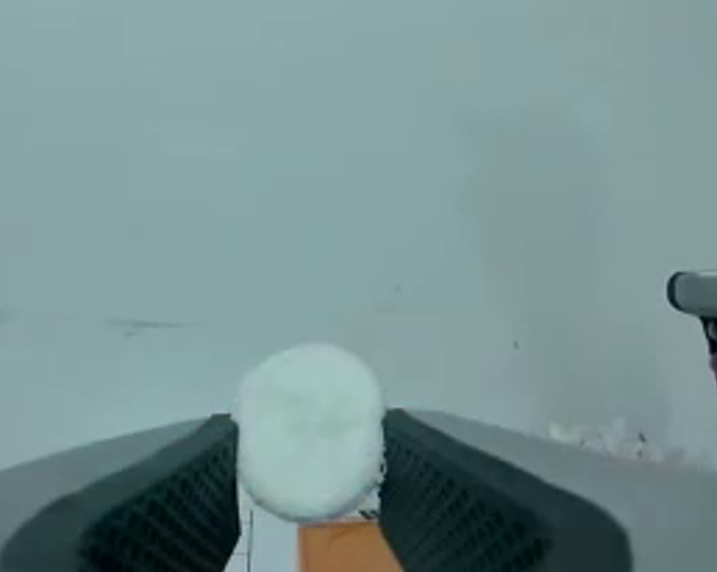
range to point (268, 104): 21.7 inches
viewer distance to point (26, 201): 19.9 inches
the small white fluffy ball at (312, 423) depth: 3.8 inches
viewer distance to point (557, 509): 2.2 inches
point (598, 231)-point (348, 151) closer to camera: point (348, 151)
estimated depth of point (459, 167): 24.1 inches
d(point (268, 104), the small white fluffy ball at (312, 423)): 21.8 inches
